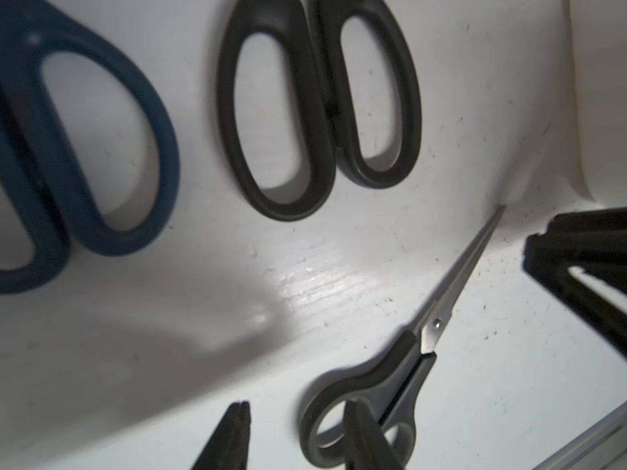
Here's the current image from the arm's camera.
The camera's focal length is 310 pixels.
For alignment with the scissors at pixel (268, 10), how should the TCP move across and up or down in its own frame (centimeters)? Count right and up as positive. [-0.9, 10.4]
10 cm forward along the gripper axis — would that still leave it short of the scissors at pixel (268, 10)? No
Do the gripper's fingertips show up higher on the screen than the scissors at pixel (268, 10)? No
